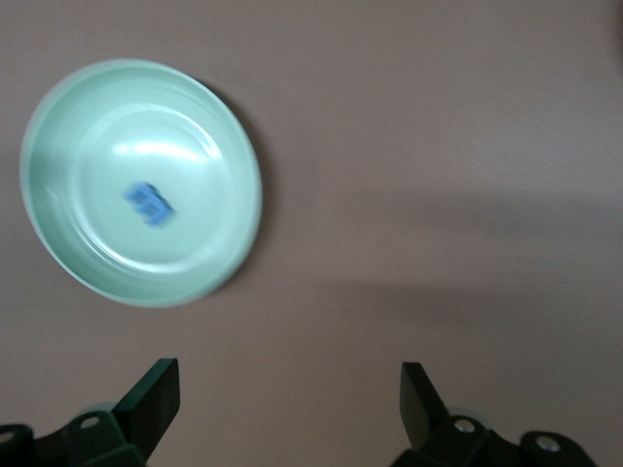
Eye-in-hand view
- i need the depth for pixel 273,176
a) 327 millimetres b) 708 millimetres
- a
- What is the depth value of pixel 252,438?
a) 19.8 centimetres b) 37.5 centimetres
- b
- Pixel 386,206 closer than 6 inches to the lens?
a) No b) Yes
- a
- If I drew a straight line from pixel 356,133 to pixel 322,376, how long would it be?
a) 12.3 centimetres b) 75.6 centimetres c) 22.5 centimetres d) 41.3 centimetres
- c
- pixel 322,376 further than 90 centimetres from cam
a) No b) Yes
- a
